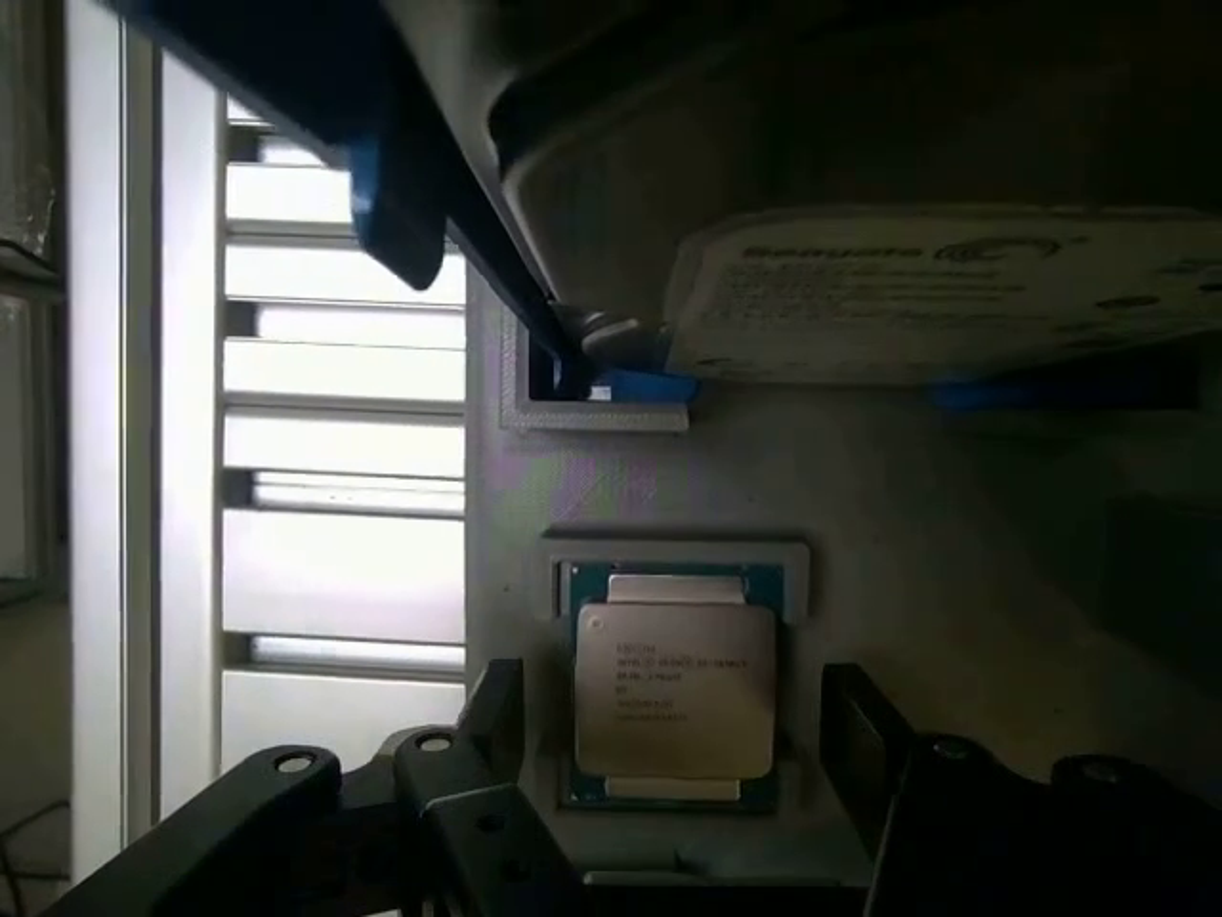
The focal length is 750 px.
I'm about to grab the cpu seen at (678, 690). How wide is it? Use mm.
43 mm

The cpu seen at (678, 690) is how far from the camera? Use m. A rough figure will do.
0.16 m

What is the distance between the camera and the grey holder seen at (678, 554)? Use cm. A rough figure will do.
16 cm

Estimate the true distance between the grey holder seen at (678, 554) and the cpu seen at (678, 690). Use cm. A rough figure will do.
3 cm

